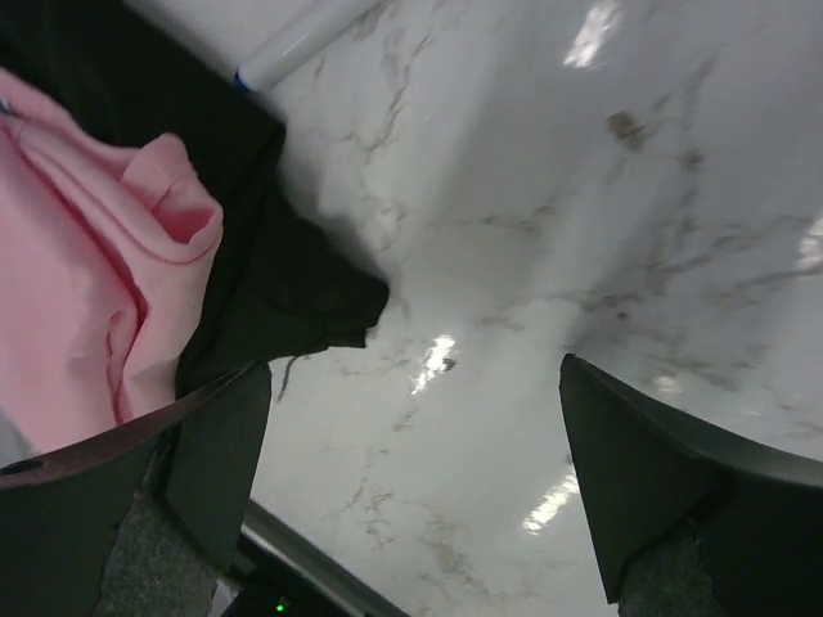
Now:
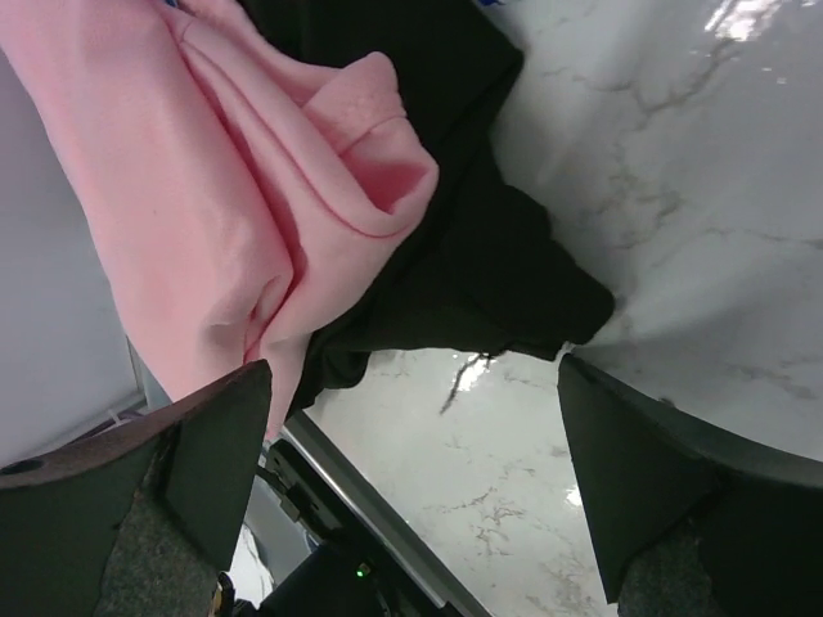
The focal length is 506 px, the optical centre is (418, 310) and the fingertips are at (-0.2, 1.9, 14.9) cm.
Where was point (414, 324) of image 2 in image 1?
[249, 338]
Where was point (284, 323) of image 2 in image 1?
[140, 355]
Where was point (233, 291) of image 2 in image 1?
[83, 328]
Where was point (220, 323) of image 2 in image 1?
[75, 356]
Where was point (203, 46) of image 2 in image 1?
[37, 143]
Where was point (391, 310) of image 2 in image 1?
[228, 330]
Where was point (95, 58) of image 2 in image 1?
out of view
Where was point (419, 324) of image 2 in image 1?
[253, 338]
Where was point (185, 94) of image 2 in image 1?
[24, 180]
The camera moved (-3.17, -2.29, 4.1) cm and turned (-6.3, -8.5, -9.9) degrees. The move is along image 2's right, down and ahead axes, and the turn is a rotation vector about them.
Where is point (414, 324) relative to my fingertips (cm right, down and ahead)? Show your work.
In image 1: (249, 338)
Lens distortion: small
With the camera's turn undone = (249, 338) rotated by (6.3, 8.5, 9.9) degrees = (331, 260)
Parallax in x = 331 - 414 = -83 px
Pixels from centre = 331 - 418 = -87 px
Depth = (focal length * move right - pixels from centre * move ahead) / parallax = (506 * (-3.17) - (-87) * 4.1) / (-83) = (-1604.02 - (-356.7)) / (-83) = -1247.32 / (-83) = 15.0 cm
Right of the camera = (x - centre x) * depth / focal length = (414 - 418) * 15.0 / 506 = -0.1 cm
Down from the camera = (y - centre y) * depth / focal length = (324 - 310) * 15.0 / 506 = 0.4 cm
From the fingertips = (right, down, depth) - fingertips = (-0.1, 0.4, 15.0) - (-0.2, 1.9, 14.9) = (0.1, -1.5, 0.1) cm
If I closed now, would that point be between the fingertips? maybe
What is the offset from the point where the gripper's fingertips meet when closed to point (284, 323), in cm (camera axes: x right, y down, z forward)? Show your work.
In image 1: (140, 355)
Lens distortion: small
With the camera's turn undone = (140, 355) rotated by (6.3, 8.5, 9.9) degrees = (232, 259)
Parallax in y = 259 - 323 = -64 px
Pixels from centre = 259 - 310 = -51 px
Depth = (focal length * move down - pixels from centre * move ahead) / parallax = (506 * (-2.29) - (-51) * 4.1) / (-64) = (-1158.74 - (-209.1)) / (-64) = -949.64 / (-64) = 14.8 cm
Right of the camera = (x - centre x) * depth / focal length = (284 - 418) * 14.8 / 506 = -3.9 cm
Down from the camera = (y - centre y) * depth / focal length = (323 - 310) * 14.8 / 506 = 0.4 cm
From the fingertips = (right, down, depth) - fingertips = (-3.9, 0.4, 14.8) - (-0.2, 1.9, 14.9) = (-3.7, -1.5, -0.1) cm
If I closed now, would that point be between the fingertips? maybe
